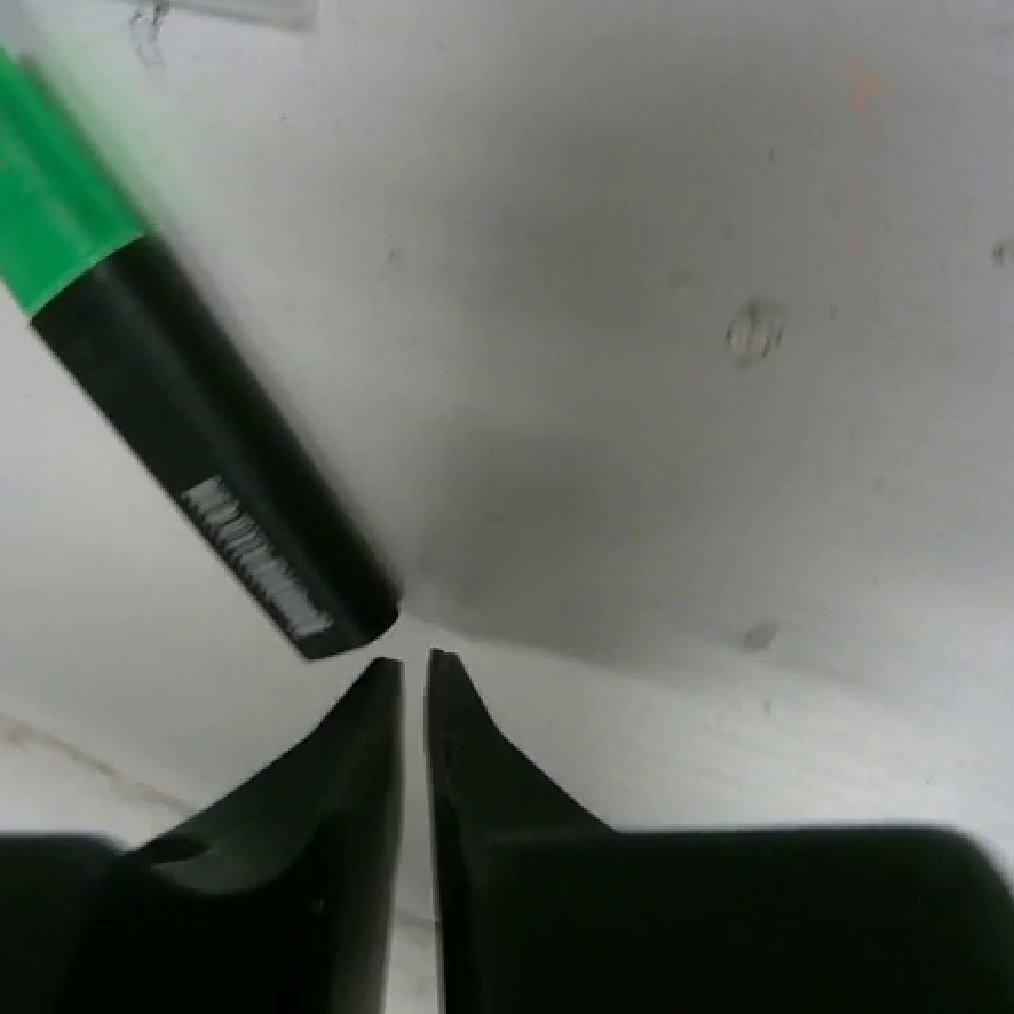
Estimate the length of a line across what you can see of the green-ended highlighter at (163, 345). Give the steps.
Actual size ≈ 2.3 cm
Endpoints: (92, 399), (207, 312)
Size in the image = sqrt((207 - 92)^2 + (399 - 312)^2) = 144 px
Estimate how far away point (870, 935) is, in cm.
3.1
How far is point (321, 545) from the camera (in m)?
0.147
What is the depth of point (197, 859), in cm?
6.9
